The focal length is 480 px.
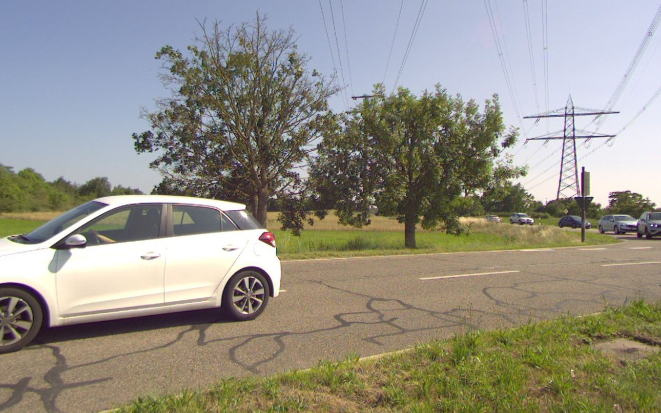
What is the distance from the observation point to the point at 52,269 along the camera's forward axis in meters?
4.54

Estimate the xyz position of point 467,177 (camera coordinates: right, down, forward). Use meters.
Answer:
(5.25, -1.07, 18.99)

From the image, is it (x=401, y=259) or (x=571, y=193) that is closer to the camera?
(x=401, y=259)

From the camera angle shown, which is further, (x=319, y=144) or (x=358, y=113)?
(x=358, y=113)

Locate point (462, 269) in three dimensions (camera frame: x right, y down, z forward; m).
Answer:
(2.79, 1.29, 10.56)

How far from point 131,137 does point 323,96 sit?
6.41 metres

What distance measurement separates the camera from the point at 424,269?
34.1 ft

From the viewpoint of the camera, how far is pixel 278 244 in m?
6.14

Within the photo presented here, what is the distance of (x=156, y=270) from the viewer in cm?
513

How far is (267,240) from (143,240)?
5.07 ft

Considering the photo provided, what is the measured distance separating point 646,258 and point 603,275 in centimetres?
489

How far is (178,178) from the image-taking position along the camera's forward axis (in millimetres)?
13875

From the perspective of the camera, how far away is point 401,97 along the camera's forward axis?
55.3ft

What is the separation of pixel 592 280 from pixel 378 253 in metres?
5.05

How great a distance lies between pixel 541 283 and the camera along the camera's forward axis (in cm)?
892

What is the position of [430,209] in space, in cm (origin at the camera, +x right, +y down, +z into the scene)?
(386, 12, 1910)

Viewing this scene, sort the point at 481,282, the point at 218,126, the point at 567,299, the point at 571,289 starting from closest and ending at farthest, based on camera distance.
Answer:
the point at 567,299 < the point at 571,289 < the point at 481,282 < the point at 218,126

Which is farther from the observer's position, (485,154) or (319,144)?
(485,154)

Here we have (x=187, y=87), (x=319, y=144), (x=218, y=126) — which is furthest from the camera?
(x=319, y=144)

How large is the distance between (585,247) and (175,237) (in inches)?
613

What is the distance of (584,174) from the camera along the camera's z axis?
2477 centimetres

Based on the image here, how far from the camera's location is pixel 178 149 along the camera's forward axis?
1497cm

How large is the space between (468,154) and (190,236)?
45.0 ft
